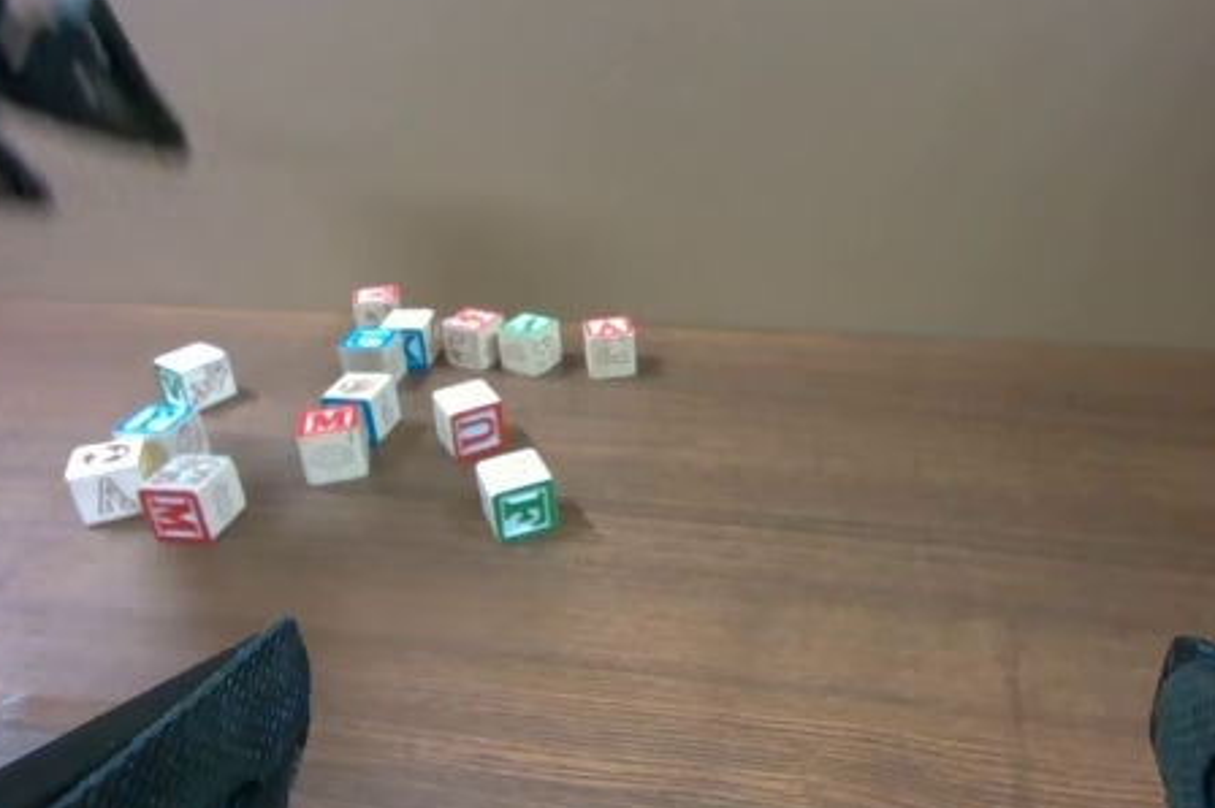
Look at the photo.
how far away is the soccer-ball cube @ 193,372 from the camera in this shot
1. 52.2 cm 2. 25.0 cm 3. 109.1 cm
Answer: 1. 52.2 cm
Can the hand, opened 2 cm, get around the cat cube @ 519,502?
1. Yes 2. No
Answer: 2. No
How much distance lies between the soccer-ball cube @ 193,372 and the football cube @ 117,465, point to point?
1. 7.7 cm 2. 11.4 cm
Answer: 2. 11.4 cm
